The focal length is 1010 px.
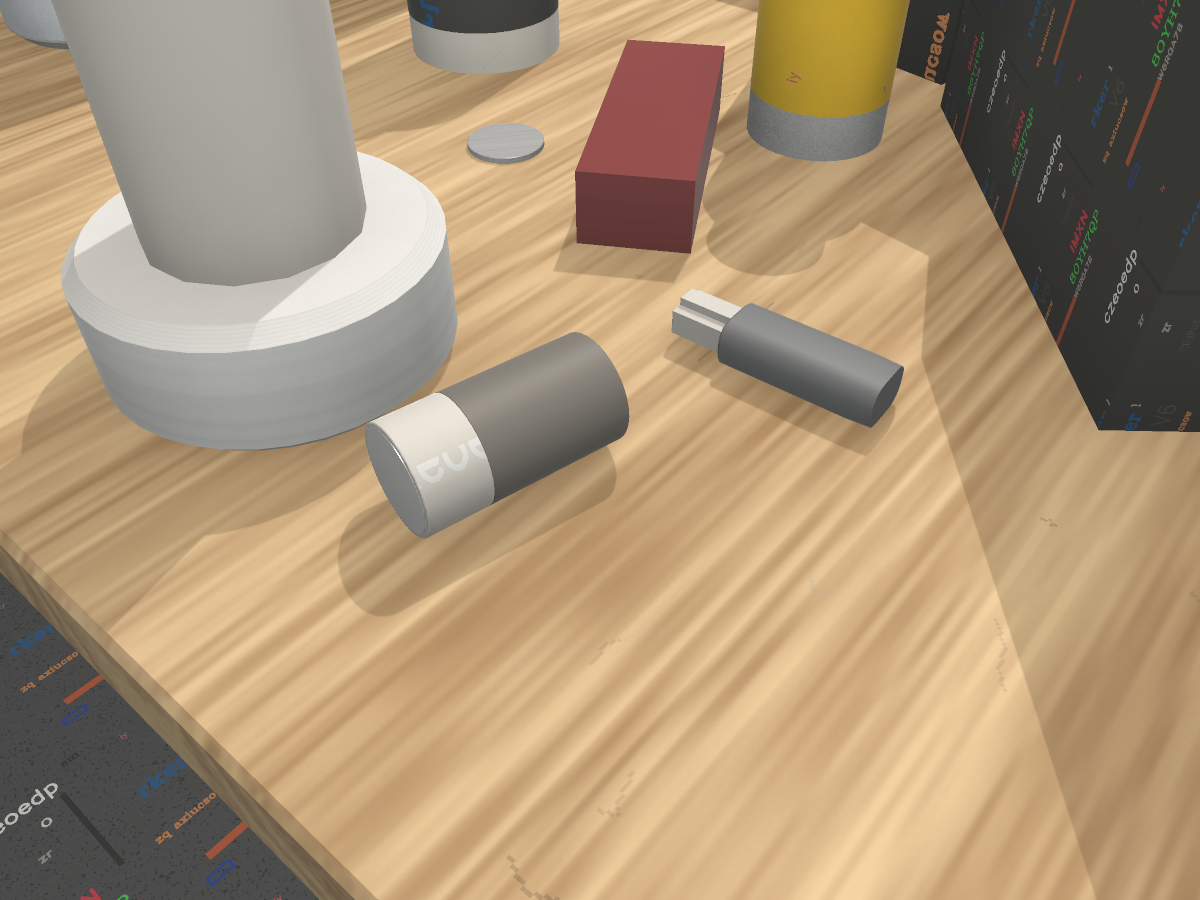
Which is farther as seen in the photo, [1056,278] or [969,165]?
[969,165]

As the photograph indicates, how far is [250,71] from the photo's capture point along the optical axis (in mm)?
188

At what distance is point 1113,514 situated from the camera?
0.213 m

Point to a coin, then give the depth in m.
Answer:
(505,143), 0.332 m

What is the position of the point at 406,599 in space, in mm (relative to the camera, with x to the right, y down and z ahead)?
(-38, 29, 197)

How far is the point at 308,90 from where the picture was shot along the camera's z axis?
19.9cm

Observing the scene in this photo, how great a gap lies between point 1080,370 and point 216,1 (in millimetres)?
202

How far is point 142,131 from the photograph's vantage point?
19.2 cm

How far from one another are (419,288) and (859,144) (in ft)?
0.567

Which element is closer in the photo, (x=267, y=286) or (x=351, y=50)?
(x=267, y=286)

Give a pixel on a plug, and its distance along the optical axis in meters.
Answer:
[791, 356], 0.234 meters

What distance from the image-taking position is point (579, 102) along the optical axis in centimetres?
35.9

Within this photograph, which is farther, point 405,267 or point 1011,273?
point 1011,273

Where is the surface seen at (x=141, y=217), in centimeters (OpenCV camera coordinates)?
(-9.6, -4.9, 21.0)

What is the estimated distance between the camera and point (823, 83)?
12.18 inches

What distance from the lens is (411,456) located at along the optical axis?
192 millimetres

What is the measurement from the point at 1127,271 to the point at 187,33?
196 mm

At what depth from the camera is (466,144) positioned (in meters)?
0.336

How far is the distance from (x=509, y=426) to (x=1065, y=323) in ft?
0.475
